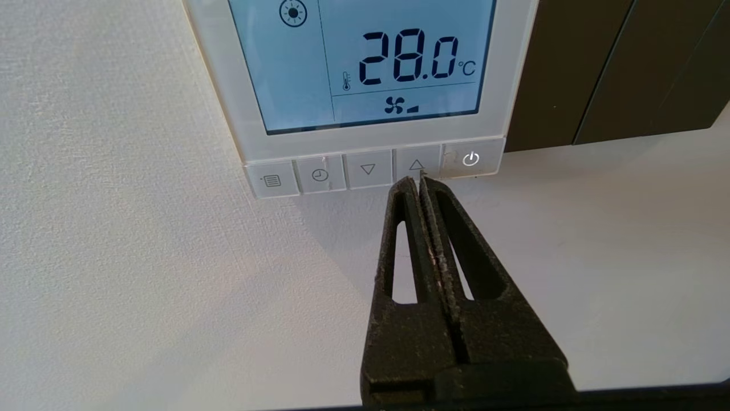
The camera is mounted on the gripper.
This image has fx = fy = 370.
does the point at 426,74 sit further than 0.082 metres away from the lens yes
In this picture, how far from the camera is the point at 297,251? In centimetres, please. 18.0 centimetres
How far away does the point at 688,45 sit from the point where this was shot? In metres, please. 0.116 metres
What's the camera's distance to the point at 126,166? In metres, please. 0.137 metres
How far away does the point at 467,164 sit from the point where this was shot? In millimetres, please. 126 millimetres
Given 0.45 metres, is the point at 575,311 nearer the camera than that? yes
